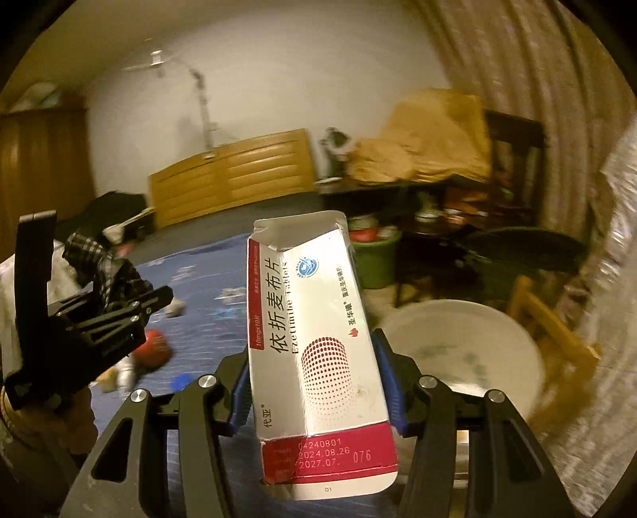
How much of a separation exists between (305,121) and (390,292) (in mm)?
1462

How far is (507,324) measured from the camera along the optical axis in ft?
0.974

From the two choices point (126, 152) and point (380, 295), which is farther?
point (126, 152)

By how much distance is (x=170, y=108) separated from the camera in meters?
1.527

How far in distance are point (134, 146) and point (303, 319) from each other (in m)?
2.630

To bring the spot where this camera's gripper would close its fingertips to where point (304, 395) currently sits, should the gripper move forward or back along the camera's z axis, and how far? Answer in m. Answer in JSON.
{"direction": "back", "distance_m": 0.035}

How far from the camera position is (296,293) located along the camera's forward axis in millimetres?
121

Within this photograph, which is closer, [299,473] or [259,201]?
[299,473]

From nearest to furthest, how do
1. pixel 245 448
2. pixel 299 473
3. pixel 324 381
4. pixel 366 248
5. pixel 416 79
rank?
pixel 299 473 → pixel 324 381 → pixel 245 448 → pixel 366 248 → pixel 416 79

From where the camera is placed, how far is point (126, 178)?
1.750 meters

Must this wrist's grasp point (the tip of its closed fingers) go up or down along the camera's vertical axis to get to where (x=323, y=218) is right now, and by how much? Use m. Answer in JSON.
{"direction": "up", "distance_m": 0.069}

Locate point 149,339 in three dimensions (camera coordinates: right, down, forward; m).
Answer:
(-0.321, 0.128, 0.372)

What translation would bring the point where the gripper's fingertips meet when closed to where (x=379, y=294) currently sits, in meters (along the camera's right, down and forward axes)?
(0.351, 0.092, 1.259)

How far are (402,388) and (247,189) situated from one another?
6.569ft

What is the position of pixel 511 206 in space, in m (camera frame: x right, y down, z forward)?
(0.942, -0.321, 0.891)

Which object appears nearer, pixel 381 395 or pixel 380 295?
pixel 381 395

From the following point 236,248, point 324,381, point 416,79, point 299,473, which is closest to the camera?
point 299,473

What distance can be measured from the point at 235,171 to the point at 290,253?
1961mm

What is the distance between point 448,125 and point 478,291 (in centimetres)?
95.5

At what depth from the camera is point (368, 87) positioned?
5.127ft

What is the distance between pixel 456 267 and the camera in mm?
1256

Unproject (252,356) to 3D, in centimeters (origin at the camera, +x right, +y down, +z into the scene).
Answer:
(-2.7, 3.4, 9.2)

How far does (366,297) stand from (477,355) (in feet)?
3.328

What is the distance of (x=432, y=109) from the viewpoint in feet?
3.776

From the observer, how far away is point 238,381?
0.081 meters

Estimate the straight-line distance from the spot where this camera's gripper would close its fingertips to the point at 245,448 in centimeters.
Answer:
21.6

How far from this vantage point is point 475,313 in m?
0.346
